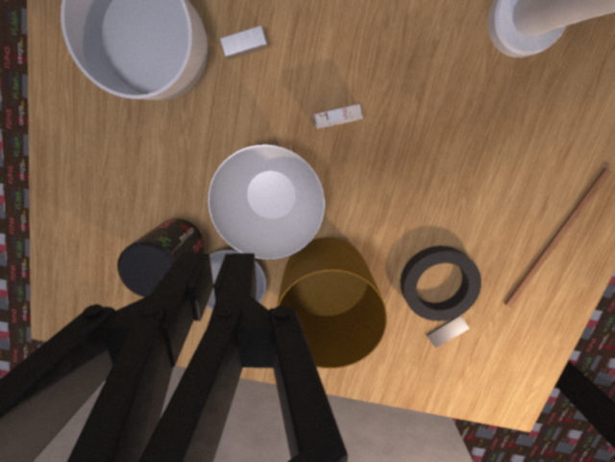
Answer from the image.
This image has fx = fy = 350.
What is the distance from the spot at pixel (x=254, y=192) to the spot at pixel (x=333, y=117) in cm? 15.0
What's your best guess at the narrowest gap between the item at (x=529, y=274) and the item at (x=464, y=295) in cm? 5.9
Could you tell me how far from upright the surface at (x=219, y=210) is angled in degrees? 24
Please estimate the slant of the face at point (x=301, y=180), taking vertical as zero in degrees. 42
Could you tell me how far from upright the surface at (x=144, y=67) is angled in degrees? 90
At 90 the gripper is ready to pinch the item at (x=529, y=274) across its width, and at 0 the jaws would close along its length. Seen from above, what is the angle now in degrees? 65
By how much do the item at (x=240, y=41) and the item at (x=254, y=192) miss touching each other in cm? 11.4
